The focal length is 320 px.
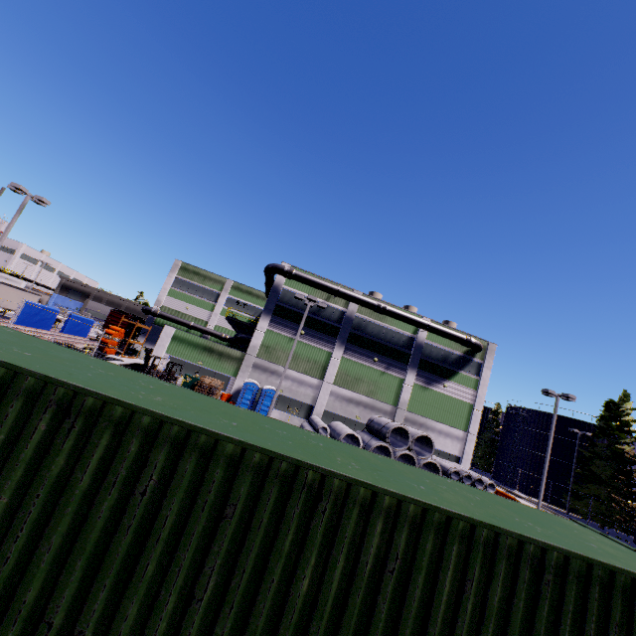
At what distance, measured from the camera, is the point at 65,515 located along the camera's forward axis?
2510 millimetres

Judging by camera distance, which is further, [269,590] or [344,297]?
[344,297]

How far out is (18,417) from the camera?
2602 millimetres

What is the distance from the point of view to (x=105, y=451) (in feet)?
8.69

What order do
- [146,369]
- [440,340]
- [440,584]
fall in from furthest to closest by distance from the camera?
[440,340] → [146,369] → [440,584]

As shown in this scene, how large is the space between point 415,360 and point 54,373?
33.0 m

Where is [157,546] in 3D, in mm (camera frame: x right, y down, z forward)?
(-1297, 1843, 2570)

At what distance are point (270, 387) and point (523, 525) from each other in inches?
1039

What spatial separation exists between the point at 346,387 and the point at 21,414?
99.5 feet

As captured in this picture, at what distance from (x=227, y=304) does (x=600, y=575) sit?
47386mm

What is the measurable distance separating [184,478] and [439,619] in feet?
8.36

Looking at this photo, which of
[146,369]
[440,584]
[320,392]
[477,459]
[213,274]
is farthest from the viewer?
[477,459]

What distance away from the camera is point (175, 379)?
2766 centimetres

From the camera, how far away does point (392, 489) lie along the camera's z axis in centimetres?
294

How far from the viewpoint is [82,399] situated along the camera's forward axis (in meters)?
2.66

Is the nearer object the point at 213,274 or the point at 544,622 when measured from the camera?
the point at 544,622

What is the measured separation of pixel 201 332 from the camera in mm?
44875

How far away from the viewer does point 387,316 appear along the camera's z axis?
3372cm

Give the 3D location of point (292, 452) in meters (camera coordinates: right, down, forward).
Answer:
(-0.24, 1.29, 3.04)

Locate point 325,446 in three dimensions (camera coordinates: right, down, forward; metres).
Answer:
(0.09, 1.63, 4.02)

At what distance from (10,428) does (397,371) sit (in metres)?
32.5

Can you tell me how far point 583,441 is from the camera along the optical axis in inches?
1725

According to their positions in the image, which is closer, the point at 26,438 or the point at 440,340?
the point at 26,438
